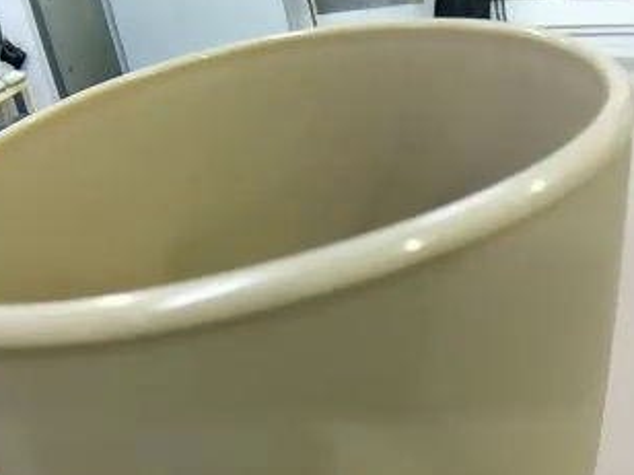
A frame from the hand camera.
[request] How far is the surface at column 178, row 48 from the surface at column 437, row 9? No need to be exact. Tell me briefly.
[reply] Roughly 1456 mm in a straight line.
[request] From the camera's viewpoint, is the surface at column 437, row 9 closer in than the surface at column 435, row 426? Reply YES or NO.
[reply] NO
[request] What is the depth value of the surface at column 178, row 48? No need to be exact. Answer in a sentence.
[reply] The camera is 4108 mm from the surface at column 178, row 48.
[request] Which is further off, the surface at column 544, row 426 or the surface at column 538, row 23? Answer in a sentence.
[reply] The more distant is the surface at column 538, row 23.
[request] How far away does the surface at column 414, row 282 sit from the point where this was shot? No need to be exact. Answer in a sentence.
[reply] I'd estimate 53 mm.
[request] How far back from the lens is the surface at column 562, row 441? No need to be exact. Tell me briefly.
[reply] Estimated at 68 mm.
